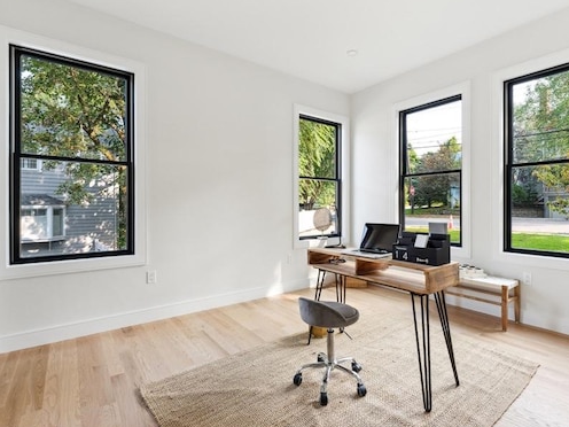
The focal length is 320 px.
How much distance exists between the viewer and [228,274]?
3.94 meters

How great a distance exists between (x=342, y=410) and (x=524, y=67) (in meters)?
3.56

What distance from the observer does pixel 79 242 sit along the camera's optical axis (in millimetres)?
3194

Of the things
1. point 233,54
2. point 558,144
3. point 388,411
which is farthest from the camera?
point 233,54

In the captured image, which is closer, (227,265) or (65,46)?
(65,46)

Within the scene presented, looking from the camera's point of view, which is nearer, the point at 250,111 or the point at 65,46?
the point at 65,46

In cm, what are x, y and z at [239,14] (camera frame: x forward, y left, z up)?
(308, 42, 190)

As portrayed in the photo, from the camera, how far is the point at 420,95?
13.3ft

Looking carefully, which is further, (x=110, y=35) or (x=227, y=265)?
(x=227, y=265)

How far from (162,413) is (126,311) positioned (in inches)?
64.6

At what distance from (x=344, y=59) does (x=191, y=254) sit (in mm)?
2976

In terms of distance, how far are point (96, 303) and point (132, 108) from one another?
1.94 metres

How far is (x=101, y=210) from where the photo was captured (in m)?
3.28

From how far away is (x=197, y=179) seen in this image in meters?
3.70

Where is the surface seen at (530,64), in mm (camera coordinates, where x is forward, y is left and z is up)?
(3003, -2465, 1487)

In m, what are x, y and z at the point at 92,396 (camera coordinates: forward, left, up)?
(2.17, 1.22, -1.17)

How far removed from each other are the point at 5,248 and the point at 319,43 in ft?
11.6

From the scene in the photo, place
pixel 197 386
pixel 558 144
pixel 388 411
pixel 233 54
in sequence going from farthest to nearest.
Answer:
pixel 233 54 → pixel 558 144 → pixel 197 386 → pixel 388 411

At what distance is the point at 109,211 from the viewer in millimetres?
3321

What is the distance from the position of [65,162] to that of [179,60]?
1.55 m

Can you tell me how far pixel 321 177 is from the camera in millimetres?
4936

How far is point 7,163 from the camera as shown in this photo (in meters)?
2.80

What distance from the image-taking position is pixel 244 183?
13.3 feet
